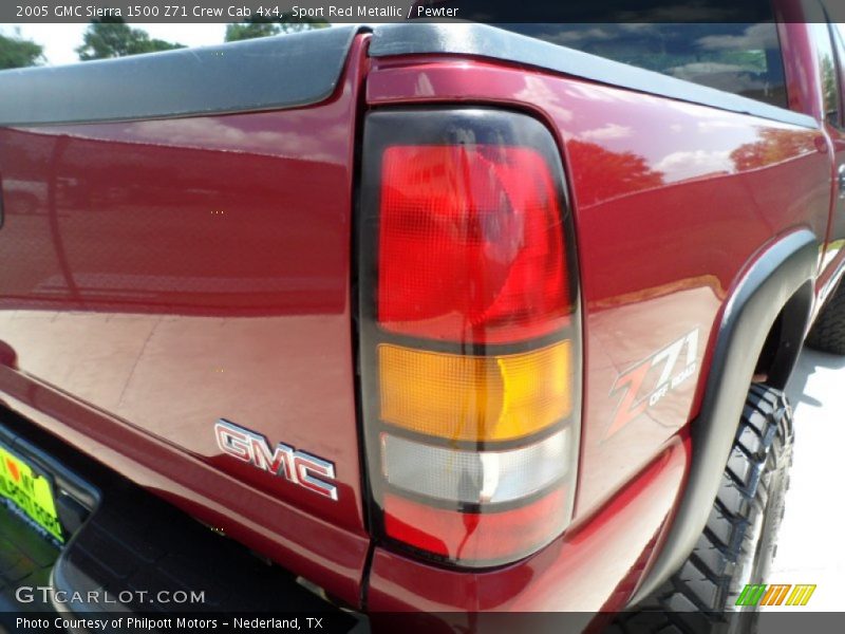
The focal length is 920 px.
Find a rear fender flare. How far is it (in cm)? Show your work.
Position in the image: (734, 381)
Edge pixels: (633, 603), (801, 229)
Apparent span = sqrt((801 - 633)**2 + (603 - 229)**2) = 410 px
True span ~ 57.7 cm
Distance from the camera = focal length * true span / apparent span = 920 * 57.7 / 410 = 129.5 cm
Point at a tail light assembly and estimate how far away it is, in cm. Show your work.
Position in the image: (466, 333)
Edge pixels: (459, 111), (475, 564)
Apparent span = sqrt((475 - 459)**2 + (564 - 111)**2) = 453 px
True span ~ 44.8 cm
Distance from the camera = focal length * true span / apparent span = 920 * 44.8 / 453 = 91.0 cm
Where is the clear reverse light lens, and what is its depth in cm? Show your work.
Position in the image: (474, 469)
Edge pixels: (383, 469), (565, 469)
Apparent span = 565 - 383 = 182 px
True span ~ 18.6 cm
Distance from the camera = focal length * true span / apparent span = 920 * 18.6 / 182 = 94.0 cm
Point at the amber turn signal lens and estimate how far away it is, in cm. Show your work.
Position in the image: (475, 391)
Edge pixels: (380, 391), (570, 391)
Apparent span = 570 - 380 = 190 px
True span ~ 19.0 cm
Distance from the camera = focal length * true span / apparent span = 920 * 19.0 / 190 = 92.0 cm
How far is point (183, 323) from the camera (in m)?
1.071
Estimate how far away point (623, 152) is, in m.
0.985
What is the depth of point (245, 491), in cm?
110.0
